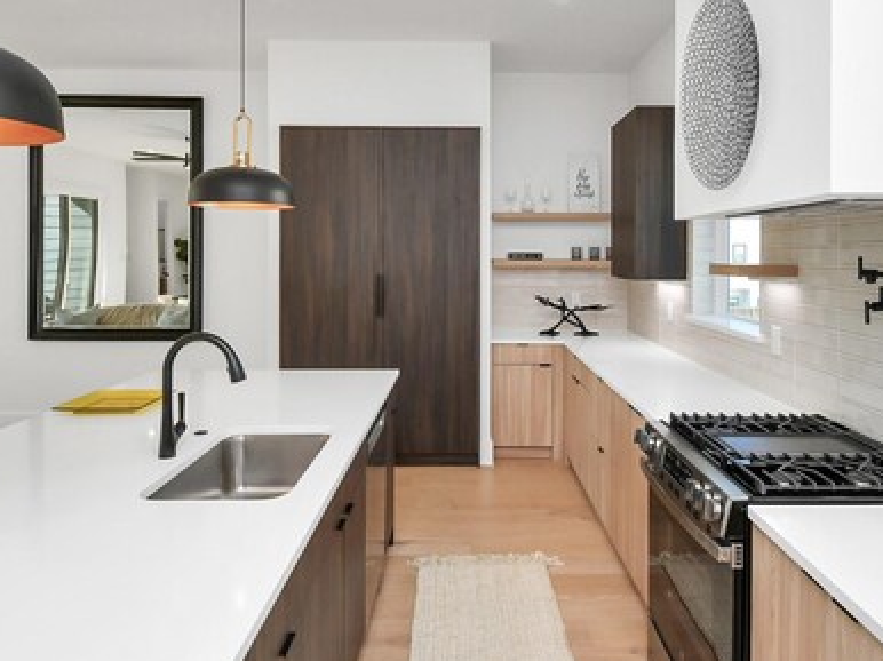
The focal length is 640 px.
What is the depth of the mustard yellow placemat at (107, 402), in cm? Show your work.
Edge pixels: (60, 402), (159, 402)
Actual size ≈ 36.1 cm
Apparent size = 159 − 60 = 99 px
Distance = focal length × actual size ÷ apparent size = 640 × 36.1 ÷ 99 = 233.4 cm
